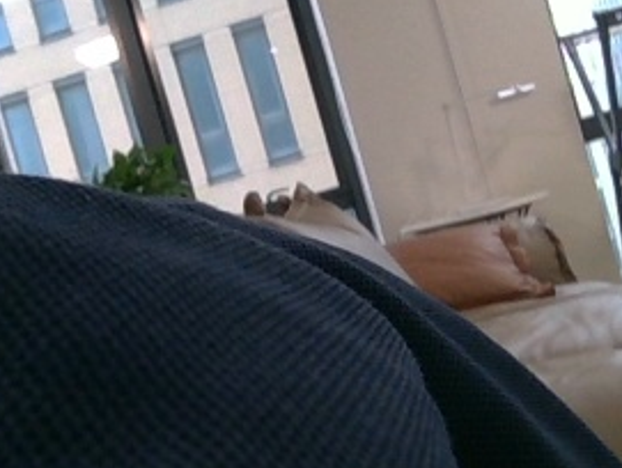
Q1. Less than 100 mm from the camera: is that where the spot at pixel (x=154, y=425) is? Format: JSON
A1. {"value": true}

Q2. what depth is the spot at pixel (x=166, y=239) at
Give it in millimetres. Format: JSON
A2. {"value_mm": 73}

Q3. Let me know the depth of the spot at pixel (x=255, y=262). Give it in millimetres. Format: JSON
A3. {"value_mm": 75}

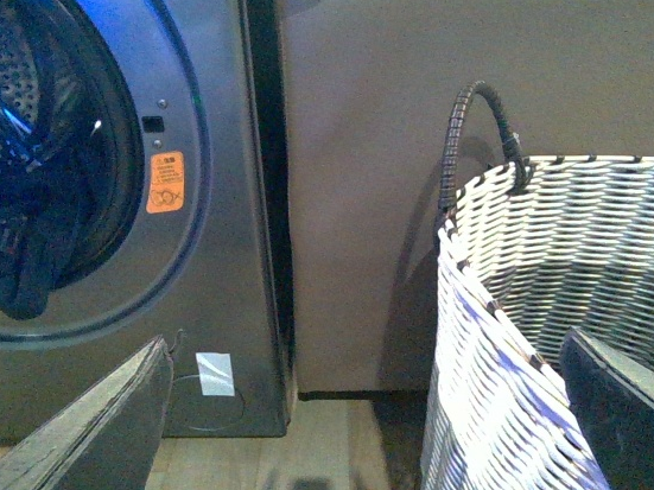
Q4. Less than 930 mm from the camera: is that where the spot at pixel (x=345, y=53) is? Format: JSON
A4. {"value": true}

Q5. what depth is the spot at pixel (x=341, y=485) at
Give it in millimetres. Format: JSON
A5. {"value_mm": 620}

Q6. Let me know the depth of the spot at pixel (x=361, y=328). Give it in millimetres. Format: JSON
A6. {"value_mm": 582}

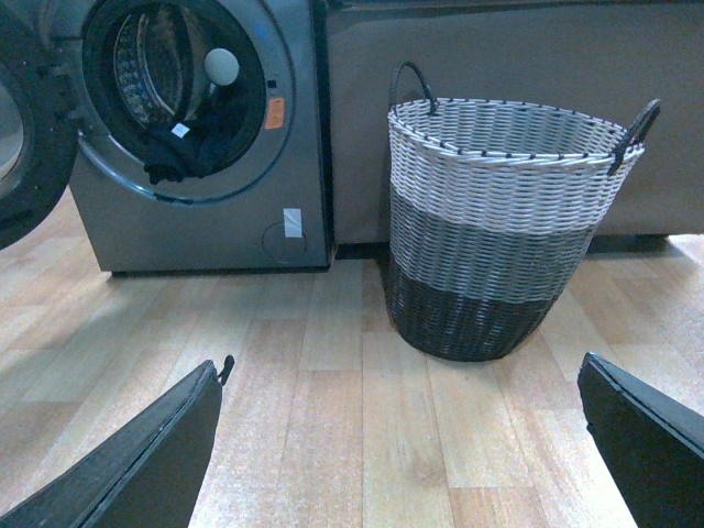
Q7. Less than 300 mm from the camera: is that where the spot at pixel (x=10, y=439) is? Format: JSON
A7. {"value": false}

Q8. what depth is the spot at pixel (x=669, y=355) at
Give it in millimetres. Format: JSON
A8. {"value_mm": 868}

Q9. Let me know the depth of the spot at pixel (x=468, y=436). Give it in millimetres. Format: JSON
A9. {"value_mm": 713}

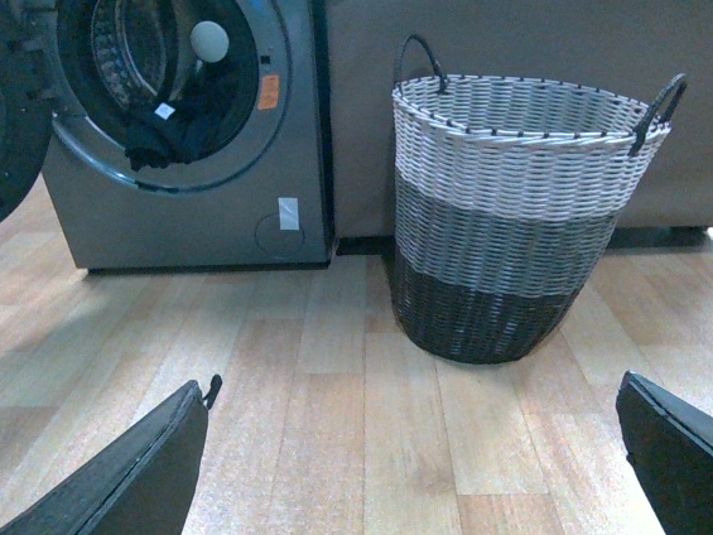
Q10. Less than 50 mm from the camera: is that where the spot at pixel (x=187, y=433) is? Format: JSON
A10. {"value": false}

Q11. what depth is the spot at pixel (x=364, y=531) at
Give it in millimetres. Format: JSON
A11. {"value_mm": 619}

Q12. Let me know the depth of the spot at pixel (x=326, y=418). Give it in millimetres. Format: JSON
A12. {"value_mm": 792}

